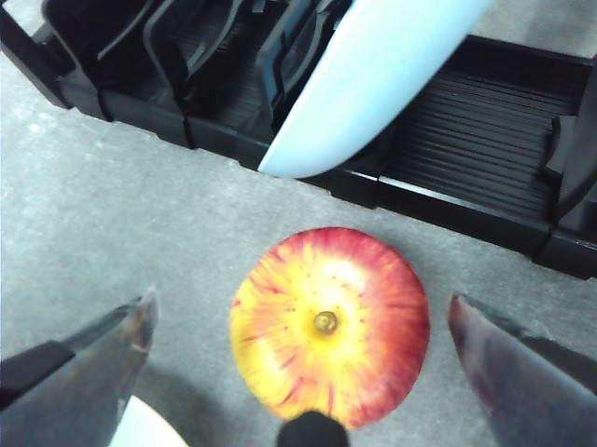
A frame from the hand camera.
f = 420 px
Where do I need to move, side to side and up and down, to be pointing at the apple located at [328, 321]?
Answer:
right 7 mm; down 4 mm
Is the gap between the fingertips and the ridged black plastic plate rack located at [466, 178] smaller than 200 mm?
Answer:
yep
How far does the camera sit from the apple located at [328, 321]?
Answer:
131 mm
